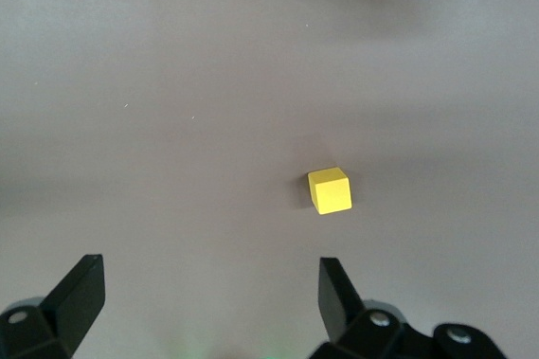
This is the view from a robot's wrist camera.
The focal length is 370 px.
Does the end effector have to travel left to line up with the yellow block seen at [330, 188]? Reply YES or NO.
NO
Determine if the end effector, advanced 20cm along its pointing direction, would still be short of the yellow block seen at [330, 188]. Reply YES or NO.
YES
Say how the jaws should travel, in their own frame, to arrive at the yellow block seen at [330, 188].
14.5cm right / 6.1cm down / 35.8cm forward
